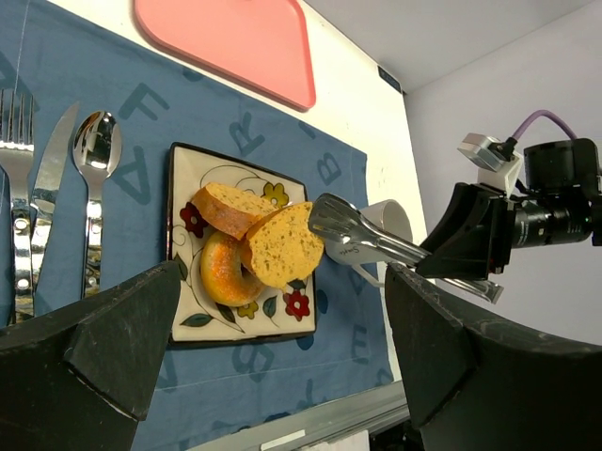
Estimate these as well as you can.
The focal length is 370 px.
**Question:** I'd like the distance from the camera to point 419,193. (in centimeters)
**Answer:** 88.3 cm

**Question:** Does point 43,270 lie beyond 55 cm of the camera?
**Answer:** No

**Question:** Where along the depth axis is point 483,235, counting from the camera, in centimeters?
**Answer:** 40.0 cm

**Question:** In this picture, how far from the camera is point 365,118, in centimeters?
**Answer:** 76.7 cm

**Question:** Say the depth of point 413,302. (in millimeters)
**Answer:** 116 mm

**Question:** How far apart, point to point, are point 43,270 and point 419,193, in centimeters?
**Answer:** 78.2 cm

